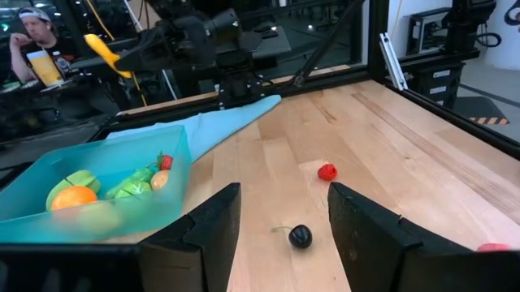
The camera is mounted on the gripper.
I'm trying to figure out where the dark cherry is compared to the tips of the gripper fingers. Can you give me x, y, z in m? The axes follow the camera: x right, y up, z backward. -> (0.031, -0.073, -0.169)
